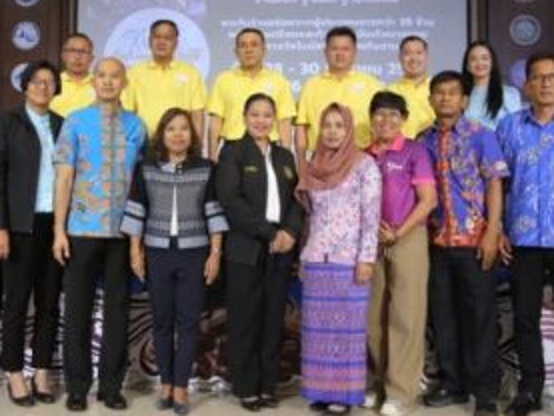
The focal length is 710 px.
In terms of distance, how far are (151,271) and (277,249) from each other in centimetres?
57

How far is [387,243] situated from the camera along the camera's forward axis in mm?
3268

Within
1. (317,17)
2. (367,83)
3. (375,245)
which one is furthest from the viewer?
(317,17)

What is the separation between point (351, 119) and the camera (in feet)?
10.4

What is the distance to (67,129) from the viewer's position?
10.4 feet

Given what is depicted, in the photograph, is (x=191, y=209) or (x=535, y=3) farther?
(x=535, y=3)

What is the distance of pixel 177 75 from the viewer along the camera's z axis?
4268 millimetres

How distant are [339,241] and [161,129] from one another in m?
0.94

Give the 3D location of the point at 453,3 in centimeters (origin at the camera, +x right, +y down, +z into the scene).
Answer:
(178, -209, 730)

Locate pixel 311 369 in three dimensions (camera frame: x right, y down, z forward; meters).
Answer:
(0.14, 0.71, 3.19)

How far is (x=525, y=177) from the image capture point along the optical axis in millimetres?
3269

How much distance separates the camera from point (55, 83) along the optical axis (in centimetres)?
331

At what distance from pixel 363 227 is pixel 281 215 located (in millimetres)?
365

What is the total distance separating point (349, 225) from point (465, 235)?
55 cm

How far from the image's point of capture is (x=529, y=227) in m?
3.23

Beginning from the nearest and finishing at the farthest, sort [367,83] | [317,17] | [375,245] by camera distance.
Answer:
[375,245]
[367,83]
[317,17]

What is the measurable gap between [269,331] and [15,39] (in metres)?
5.52

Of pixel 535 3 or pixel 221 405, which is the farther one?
pixel 535 3

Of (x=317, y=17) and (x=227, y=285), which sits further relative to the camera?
(x=317, y=17)

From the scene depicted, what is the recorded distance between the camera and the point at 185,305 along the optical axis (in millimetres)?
3168

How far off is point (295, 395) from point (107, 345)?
98 centimetres

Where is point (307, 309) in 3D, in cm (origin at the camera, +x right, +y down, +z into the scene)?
(13, 45, 321)

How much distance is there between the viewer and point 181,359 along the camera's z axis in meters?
3.16
